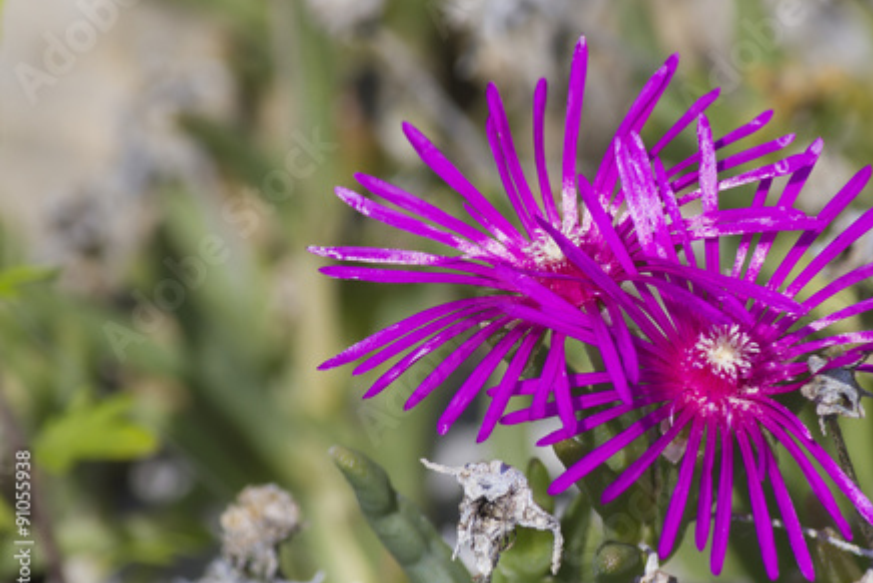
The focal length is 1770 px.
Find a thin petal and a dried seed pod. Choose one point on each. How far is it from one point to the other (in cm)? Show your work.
Thin petal: pixel (759, 507), depth ≈ 14.8 cm
Dried seed pod: pixel (497, 511), depth ≈ 15.3 cm
Offset across the image ≈ 2.2 cm
Depth offset = 15.3 − 14.8 = 0.5 cm
Straight-line distance = √(offset across the image² + depth offset²) = √(2.2² + 0.5²) = 2.3 cm
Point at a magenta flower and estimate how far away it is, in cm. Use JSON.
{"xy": [531, 251], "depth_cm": 17.0}
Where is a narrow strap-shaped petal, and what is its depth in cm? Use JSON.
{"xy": [573, 133], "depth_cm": 16.0}
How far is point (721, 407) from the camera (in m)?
0.159
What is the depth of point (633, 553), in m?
0.166
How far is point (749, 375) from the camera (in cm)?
16.0
